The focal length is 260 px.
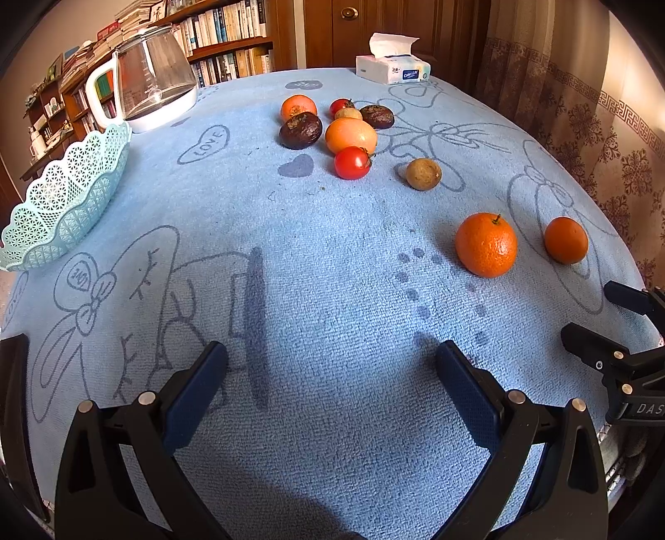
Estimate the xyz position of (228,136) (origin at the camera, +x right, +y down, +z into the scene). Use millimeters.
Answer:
(-113, -151, 241)

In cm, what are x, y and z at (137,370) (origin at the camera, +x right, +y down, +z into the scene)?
(-10.1, 5.2, 9.8)

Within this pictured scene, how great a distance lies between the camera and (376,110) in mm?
233

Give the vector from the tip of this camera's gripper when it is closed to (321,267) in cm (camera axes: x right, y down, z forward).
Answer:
(-0.5, -3.7, 0.9)

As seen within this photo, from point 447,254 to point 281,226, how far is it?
0.105m

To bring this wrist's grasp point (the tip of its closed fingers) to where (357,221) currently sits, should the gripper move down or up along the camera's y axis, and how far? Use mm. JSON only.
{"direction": "up", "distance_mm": 67}

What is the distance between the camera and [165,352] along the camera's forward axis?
0.350 feet

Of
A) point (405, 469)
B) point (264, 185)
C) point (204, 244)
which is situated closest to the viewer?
point (405, 469)

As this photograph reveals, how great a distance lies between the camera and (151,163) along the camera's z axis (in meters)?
0.223

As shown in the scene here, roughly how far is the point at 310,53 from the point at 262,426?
1333 millimetres

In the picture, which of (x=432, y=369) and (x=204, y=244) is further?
(x=204, y=244)

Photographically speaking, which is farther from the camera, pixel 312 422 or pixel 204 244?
pixel 204 244

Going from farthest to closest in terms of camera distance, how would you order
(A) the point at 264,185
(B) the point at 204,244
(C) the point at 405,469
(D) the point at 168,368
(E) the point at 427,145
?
(E) the point at 427,145
(A) the point at 264,185
(B) the point at 204,244
(D) the point at 168,368
(C) the point at 405,469

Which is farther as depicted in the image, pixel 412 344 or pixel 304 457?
pixel 412 344

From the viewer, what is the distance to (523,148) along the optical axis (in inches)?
9.98

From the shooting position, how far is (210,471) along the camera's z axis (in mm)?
75

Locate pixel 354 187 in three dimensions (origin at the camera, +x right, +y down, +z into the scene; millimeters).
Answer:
(18, -63, 183)

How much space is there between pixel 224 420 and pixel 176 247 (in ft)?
0.378

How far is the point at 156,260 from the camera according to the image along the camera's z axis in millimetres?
143

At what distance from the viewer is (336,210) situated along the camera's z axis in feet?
0.547

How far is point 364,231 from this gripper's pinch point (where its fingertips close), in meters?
0.068

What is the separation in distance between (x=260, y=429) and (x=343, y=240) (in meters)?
0.111

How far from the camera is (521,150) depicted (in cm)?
24.9

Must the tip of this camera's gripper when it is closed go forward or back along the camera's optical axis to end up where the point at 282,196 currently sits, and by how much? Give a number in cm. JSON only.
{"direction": "forward", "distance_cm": 4.6}

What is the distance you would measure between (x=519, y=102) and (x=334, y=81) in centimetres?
71.1

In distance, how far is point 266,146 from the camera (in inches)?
8.79

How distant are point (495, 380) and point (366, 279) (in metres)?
0.082
